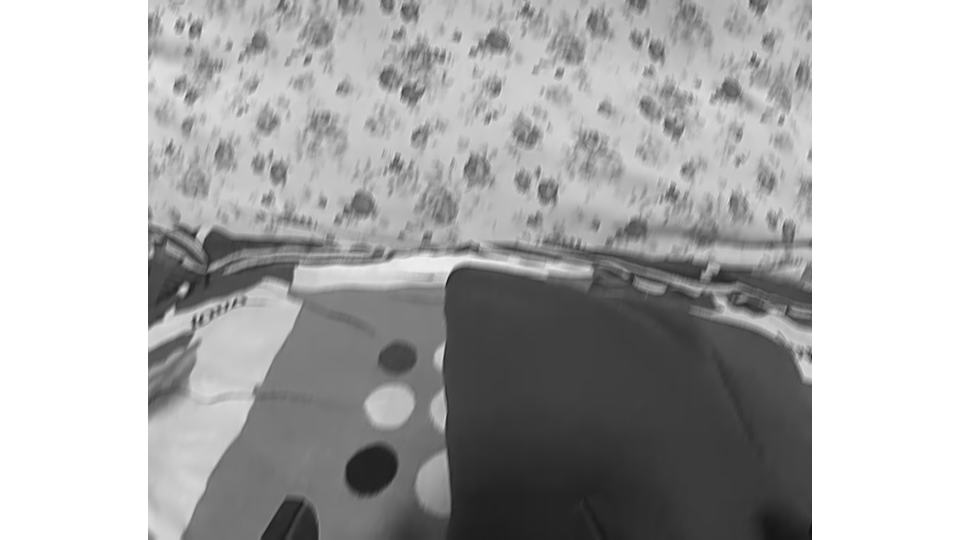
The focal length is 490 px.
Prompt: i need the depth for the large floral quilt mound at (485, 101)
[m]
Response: 0.463 m from the camera.

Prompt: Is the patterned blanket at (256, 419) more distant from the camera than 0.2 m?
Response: yep

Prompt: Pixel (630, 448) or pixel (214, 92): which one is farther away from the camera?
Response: My answer is pixel (214, 92).

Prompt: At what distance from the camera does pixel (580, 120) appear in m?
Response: 0.460 m.

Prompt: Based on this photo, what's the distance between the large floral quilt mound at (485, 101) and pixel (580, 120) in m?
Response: I get 0.092 m.

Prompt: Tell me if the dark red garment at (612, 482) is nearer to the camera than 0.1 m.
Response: nope

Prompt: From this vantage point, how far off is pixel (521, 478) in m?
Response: About 0.165 m from the camera.

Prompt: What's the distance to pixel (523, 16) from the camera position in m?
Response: That's 0.465 m.

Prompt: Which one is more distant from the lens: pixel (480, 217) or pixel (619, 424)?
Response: I think pixel (480, 217).

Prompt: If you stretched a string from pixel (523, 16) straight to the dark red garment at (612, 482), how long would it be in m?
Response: Close to 0.461 m.

